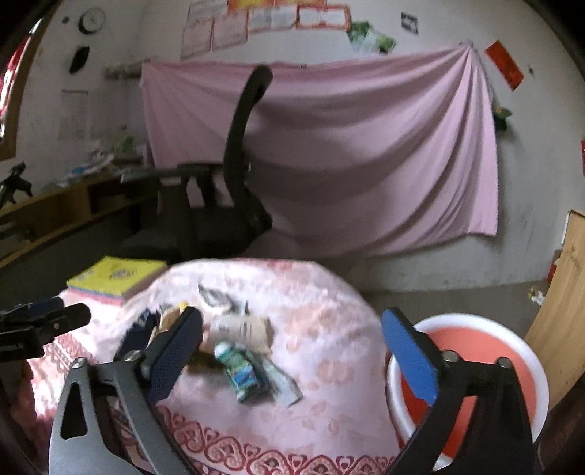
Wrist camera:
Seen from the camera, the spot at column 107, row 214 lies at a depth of 68.5 centimetres.
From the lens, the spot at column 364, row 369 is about 18.8 centimetres away.
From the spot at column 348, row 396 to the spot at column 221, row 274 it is 25.1 centimetres.
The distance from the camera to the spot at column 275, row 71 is 79.2 centimetres.
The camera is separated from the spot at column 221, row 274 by 33.4 centimetres.
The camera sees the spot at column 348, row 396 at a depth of 15.4 centimetres.
